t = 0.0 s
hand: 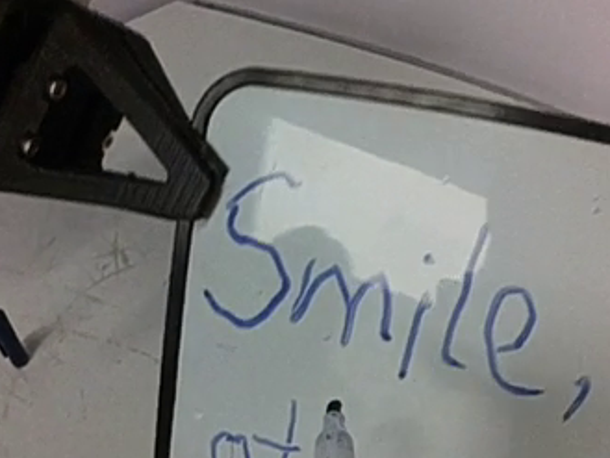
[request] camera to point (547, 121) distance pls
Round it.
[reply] 7 inches from the camera.
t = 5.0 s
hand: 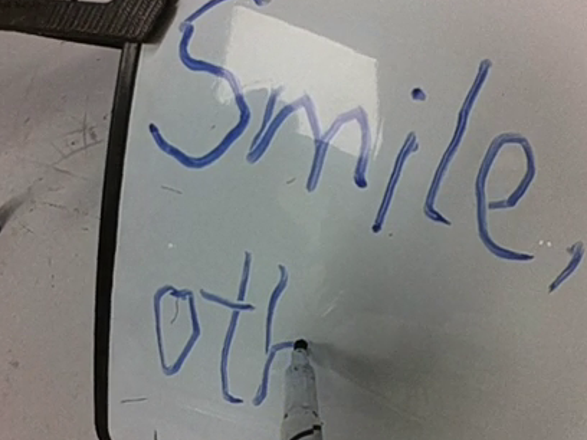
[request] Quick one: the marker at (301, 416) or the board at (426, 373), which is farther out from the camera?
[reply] The board sits farther back.
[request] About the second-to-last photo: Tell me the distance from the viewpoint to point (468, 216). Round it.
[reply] It's roughly 7 inches from the lens.
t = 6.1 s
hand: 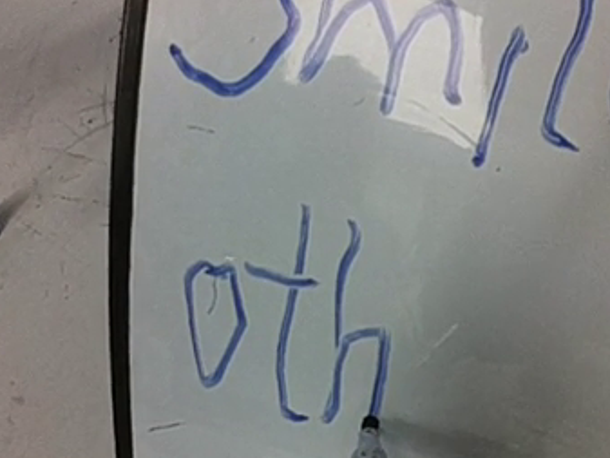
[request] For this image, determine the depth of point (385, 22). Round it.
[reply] Approximately 5 inches.
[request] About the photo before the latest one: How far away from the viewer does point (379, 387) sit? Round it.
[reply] Somewhere near 6 inches.
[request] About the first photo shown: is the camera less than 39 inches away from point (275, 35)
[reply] yes
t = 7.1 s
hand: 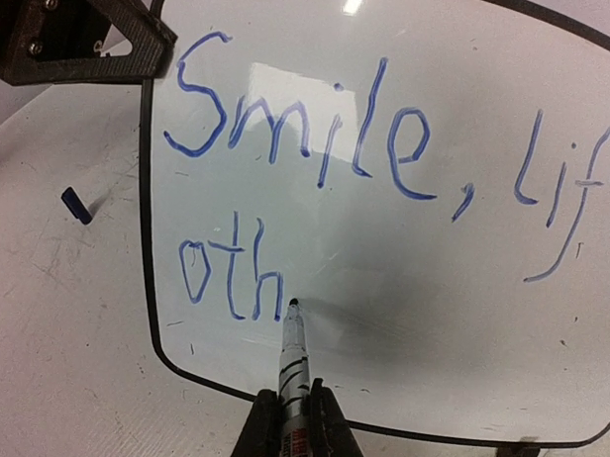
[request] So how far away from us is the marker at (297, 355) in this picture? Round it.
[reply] 4 inches or so.
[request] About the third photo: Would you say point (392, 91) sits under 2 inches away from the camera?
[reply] no
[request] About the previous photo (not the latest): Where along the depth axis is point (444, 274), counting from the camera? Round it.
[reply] Approximately 5 inches.
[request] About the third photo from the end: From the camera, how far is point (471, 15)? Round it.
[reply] The depth is 4 inches.
